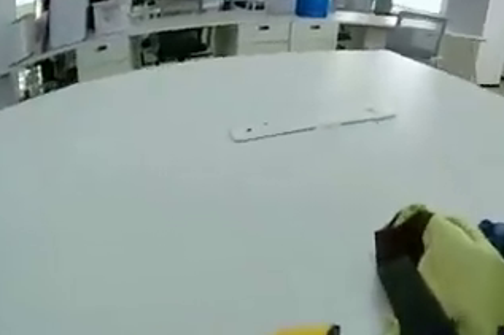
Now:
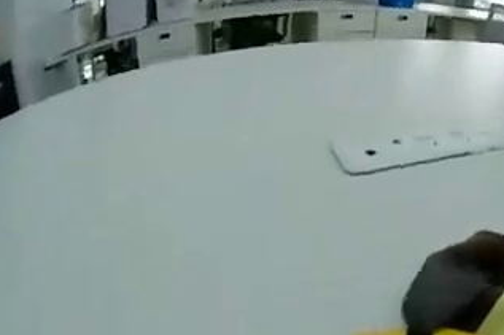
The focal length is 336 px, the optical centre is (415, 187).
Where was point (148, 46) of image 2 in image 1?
[87, 58]
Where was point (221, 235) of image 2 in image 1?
[166, 174]
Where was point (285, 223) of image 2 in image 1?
[199, 166]
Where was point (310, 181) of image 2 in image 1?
[214, 147]
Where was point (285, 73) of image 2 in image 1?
[204, 84]
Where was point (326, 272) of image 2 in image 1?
[217, 184]
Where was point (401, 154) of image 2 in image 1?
[269, 132]
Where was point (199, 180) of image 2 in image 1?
[151, 150]
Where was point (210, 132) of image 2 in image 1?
[155, 125]
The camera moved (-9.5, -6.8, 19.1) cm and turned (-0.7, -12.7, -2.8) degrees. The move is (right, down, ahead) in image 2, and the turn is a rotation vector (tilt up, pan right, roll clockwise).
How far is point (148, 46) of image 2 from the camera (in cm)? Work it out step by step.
Match in image 1: (87, 58)
Lens distortion: too large to triangulate
Depth by eye: about 136.0 cm
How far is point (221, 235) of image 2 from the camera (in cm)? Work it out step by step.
Match in image 1: (166, 174)
Lens distortion: too large to triangulate
Depth by eye: about 20.2 cm
